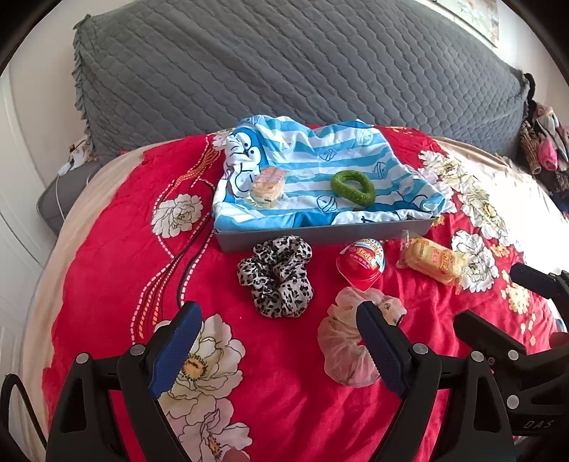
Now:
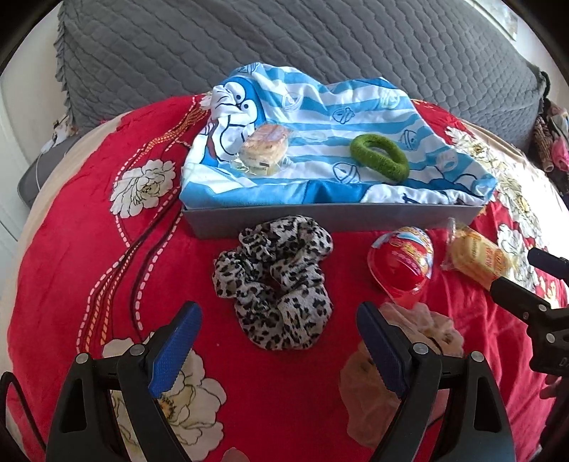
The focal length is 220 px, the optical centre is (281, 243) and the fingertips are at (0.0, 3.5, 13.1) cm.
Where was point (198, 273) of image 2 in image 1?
[226, 273]
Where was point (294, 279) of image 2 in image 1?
[287, 273]
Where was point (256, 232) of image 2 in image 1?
[264, 246]
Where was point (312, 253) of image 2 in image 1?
[298, 257]
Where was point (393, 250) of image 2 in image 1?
[350, 253]
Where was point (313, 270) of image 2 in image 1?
[299, 267]
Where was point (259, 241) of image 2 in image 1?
[266, 251]
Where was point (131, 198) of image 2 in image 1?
[169, 223]
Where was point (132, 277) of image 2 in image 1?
[177, 278]
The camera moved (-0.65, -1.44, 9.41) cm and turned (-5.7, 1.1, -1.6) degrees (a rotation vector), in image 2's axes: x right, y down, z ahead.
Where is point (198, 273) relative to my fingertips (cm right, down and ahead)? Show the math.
In image 1: (226, 273)
Lens distortion: too large to triangulate
Depth by eye ≈ 16.8 cm
Right of the camera ≈ -6.7 cm
Down from the camera ≈ 2.4 cm
From the fingertips = (right, down, depth) - fingertips = (-6.7, 2.4, 16.8) - (0.0, 3.5, 13.1) = (-6.7, -1.1, 3.7) cm
Between the fingers? no
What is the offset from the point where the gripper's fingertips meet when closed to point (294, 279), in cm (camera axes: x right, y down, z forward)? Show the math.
In image 1: (287, 273)
Lens distortion: small
Without the rotation = (287, 273) rotated by (5.7, -1.1, 1.6) degrees = (282, 251)
Shift in y = 251 - 279 = -28 px
Pixels from centre = 251 - 243 = 8 px
Depth = (focal length · move down - pixels from centre · move ahead) / shift = (220 · (-1.44) - 8 · 9.41) / (-28) = (-316.8 - 75.28) / (-28) = -392.08 / (-28) = 14.0 cm
Right of the camera = (x - centre x) · depth / focal length = (294 - 281) · 14.0 / 220 = 0.8 cm
Down from the camera = (y - centre y) · depth / focal length = (279 - 243) · 14.0 / 220 = 2.3 cm
From the fingertips = (right, down, depth) - fingertips = (0.8, 2.3, 14.0) - (0.0, 3.5, 13.1) = (0.8, -1.2, 0.9) cm
Between the fingers? maybe
